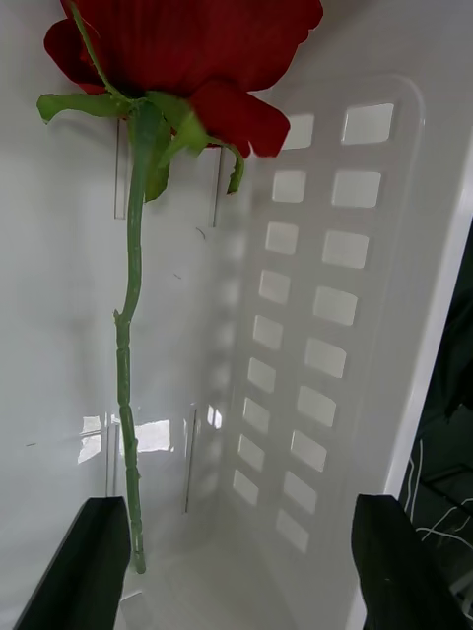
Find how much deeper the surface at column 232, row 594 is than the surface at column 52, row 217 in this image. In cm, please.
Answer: 7.6 centimeters
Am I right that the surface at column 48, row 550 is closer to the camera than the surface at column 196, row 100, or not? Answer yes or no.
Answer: no
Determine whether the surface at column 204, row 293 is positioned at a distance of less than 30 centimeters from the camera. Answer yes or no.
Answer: yes
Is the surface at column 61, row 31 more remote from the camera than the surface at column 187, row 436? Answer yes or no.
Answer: no
